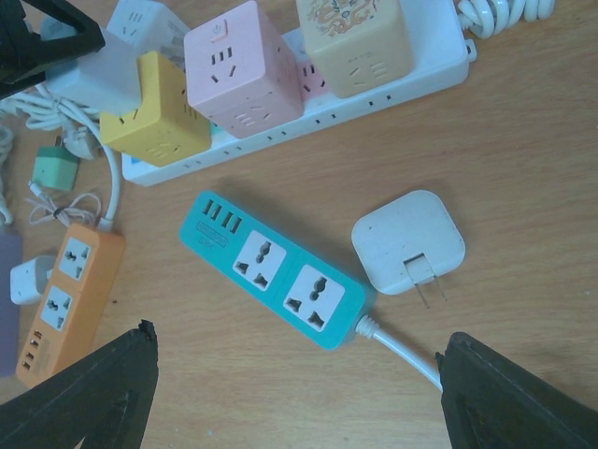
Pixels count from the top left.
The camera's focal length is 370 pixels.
Between the claim that the yellow cube located at [163, 133] is further left than the plug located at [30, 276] and the claim that the plug is further left than the yellow cube located at [163, 133], which is mistaken, the second claim or the first claim?
Answer: the first claim
Knock the plug into the yellow cube located at [163, 133]: which way does the yellow cube located at [163, 133] go on camera, right or left?
Answer: right
